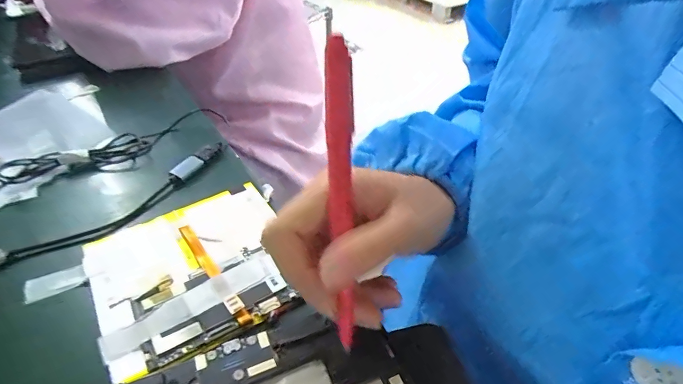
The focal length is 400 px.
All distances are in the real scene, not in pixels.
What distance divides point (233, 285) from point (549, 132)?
0.198 m

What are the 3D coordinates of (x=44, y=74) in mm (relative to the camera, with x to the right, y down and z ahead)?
(-387, -153, 523)

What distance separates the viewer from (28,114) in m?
0.376

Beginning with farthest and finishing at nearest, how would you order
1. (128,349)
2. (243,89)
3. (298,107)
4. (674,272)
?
(298,107) → (243,89) → (128,349) → (674,272)

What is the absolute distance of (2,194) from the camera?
32.8 cm

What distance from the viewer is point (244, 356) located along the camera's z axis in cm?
19.7

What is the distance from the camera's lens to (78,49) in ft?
1.693

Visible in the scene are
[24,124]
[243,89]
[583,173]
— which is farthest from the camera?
[243,89]

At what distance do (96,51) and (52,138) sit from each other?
7.10 inches

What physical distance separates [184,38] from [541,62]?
0.489 metres

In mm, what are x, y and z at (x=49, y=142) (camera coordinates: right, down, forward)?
(-275, -47, 378)

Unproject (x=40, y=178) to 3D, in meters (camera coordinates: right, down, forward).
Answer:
(-0.260, -0.012, 0.346)

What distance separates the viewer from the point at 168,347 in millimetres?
225

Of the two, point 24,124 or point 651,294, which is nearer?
point 651,294

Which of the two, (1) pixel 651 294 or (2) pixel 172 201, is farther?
(2) pixel 172 201

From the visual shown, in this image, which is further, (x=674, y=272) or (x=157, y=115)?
(x=157, y=115)

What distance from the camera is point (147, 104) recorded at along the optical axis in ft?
1.876

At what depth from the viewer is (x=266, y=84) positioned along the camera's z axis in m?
0.703

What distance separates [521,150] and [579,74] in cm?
4.0

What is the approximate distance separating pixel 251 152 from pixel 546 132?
0.600 m

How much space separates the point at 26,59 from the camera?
52.9cm

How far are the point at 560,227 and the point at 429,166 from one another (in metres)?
0.071

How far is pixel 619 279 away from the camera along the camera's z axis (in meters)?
0.151
